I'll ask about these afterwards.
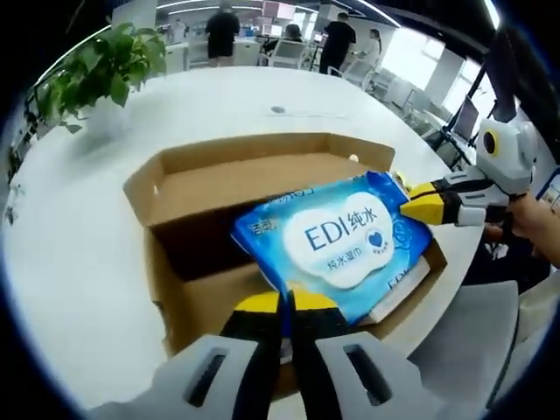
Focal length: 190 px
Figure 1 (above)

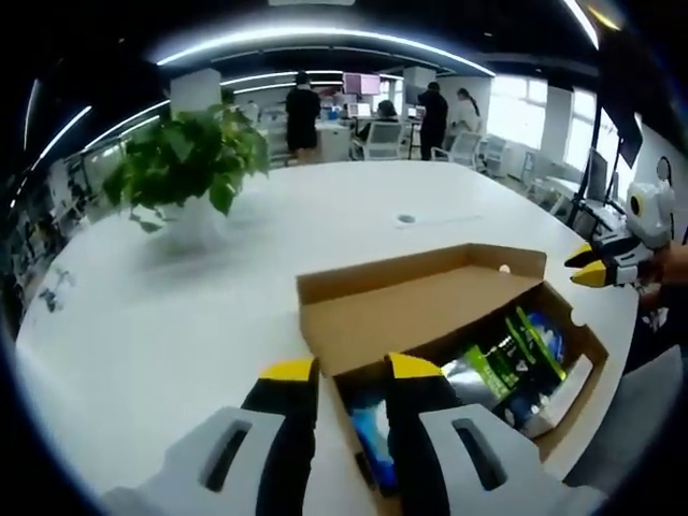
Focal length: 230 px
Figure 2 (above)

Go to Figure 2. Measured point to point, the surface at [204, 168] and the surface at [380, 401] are 419 mm apart.
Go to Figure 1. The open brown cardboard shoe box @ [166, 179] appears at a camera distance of 215 mm.
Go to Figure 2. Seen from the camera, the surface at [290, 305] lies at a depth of 310 mm.
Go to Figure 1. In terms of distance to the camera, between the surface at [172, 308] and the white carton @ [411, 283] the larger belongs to the white carton @ [411, 283].
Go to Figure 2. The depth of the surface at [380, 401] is 175 mm.
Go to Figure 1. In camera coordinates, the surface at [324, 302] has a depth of 89 mm.
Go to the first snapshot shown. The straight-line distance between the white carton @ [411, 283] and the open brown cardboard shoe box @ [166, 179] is 337 mm.
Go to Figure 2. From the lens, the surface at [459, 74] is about 4170 mm away.
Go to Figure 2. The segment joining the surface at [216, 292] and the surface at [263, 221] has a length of 236 mm.
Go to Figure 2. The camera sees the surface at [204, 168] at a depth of 309 mm.
